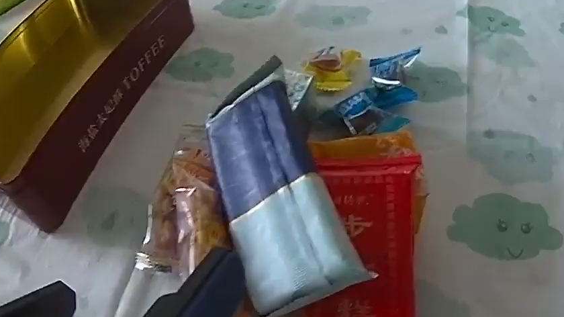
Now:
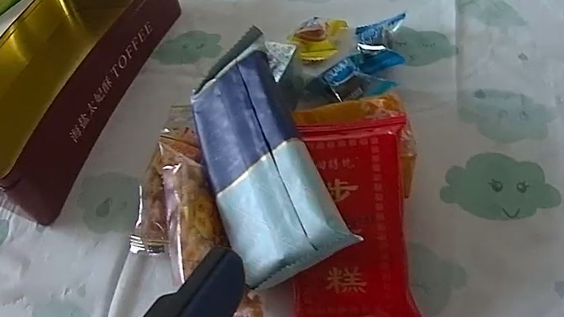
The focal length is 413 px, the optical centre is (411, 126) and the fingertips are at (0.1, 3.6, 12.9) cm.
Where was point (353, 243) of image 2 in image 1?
[367, 279]
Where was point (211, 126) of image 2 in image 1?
[228, 153]
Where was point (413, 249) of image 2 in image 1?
[420, 285]
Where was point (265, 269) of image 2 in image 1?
[277, 300]
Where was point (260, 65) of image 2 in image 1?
[279, 95]
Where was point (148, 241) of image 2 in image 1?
[156, 260]
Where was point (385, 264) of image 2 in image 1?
[394, 299]
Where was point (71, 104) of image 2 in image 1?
[81, 113]
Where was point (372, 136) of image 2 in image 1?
[388, 174]
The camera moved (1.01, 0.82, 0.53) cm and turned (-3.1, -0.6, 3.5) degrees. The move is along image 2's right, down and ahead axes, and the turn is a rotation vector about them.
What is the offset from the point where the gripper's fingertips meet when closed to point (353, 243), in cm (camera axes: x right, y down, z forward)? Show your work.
Same point in image 1: (367, 279)
Lens distortion: small
Corrected for the turn = (367, 279) rotated by (3.1, 0.6, -3.5) degrees = (381, 256)
Parallax in x = 381 - 353 = 28 px
Pixels from centre = 381 - 411 = -30 px
Depth = (focal length * move right - pixels from centre * move ahead) / parallax = (413 * 1.01 - (-30) * 0.53) / 28 = (417.13 - (-15.9)) / 28 = 433.03 / 28 = 15.5 cm
Right of the camera: about -2.3 cm
Down from the camera: about 4.5 cm
Offset = (right, down, depth) - fingertips = (-2.3, 4.5, 15.5) - (0.1, 3.6, 12.9) = (-2.4, 0.9, 2.6) cm
Between the fingers? no
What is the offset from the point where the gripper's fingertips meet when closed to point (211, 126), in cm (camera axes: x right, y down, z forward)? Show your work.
Same point in image 1: (228, 153)
Lens distortion: too large to triangulate
Depth: about 18.9 cm
Right of the camera: about -9.9 cm
Down from the camera: about 0.0 cm
Offset = (right, down, depth) - fingertips = (-9.9, 0.0, 18.9) - (0.1, 3.6, 12.9) = (-10.0, -3.6, 6.0) cm
Between the fingers? no
